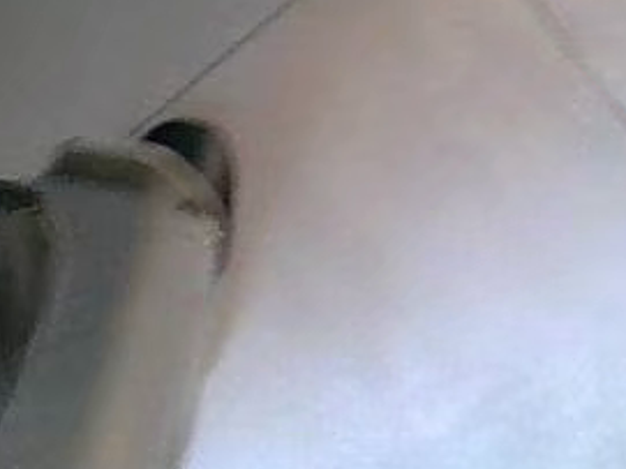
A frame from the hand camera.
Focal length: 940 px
1. Measure how much further back the point at (x=285, y=299) is relative to the point at (x=8, y=241). Answer in a sentence.
From the viewpoint, the point at (x=285, y=299) is farther than the point at (x=8, y=241) by approximately 518 mm.
2. Work out how far the point at (x=331, y=162) is from the pale tiled floor near (x=509, y=197). Answer in a sentence.
The distance of the point at (x=331, y=162) from the pale tiled floor near (x=509, y=197) is about 117 mm.
3. Using depth, how far is the point at (x=407, y=398) from the point at (x=285, y=299)? Answer in a sentence.
The distance from the point at (x=407, y=398) to the point at (x=285, y=299) is 103 mm.
